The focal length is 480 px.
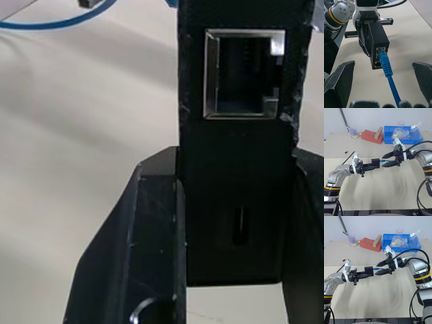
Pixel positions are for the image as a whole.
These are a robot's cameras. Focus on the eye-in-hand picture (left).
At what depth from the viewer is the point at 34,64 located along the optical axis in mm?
356

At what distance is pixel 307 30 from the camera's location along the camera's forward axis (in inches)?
3.15

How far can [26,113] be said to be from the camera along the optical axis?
307 millimetres

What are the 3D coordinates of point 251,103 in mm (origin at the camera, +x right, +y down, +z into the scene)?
(16, -10, 82)

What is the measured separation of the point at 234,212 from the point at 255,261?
0.033 ft

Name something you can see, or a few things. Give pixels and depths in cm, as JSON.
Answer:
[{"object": "small black box", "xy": [236, 162], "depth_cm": 8.4}]

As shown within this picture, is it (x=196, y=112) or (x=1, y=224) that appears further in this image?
(x=1, y=224)

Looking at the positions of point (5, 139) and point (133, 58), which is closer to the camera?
point (5, 139)

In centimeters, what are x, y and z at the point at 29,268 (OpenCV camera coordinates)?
(-5.8, 4.7, 21.9)

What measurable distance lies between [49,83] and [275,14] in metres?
0.284

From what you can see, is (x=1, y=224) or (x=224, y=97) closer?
(x=224, y=97)

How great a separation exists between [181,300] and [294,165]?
3.5cm

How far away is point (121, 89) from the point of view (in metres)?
0.368

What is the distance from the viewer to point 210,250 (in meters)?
0.088

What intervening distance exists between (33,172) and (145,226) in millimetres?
209

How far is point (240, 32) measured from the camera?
0.261 feet

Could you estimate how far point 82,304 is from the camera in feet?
0.208

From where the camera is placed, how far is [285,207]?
8.5 centimetres
